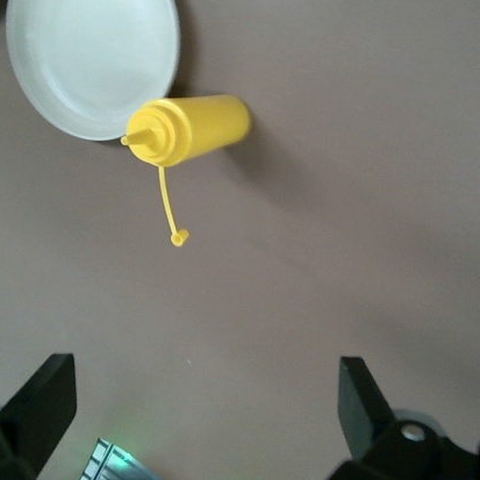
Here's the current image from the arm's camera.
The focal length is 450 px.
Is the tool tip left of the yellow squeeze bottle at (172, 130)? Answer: no
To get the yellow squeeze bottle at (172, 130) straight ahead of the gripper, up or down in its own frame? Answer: up
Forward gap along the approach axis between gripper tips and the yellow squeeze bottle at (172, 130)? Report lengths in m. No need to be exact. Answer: 0.16 meters
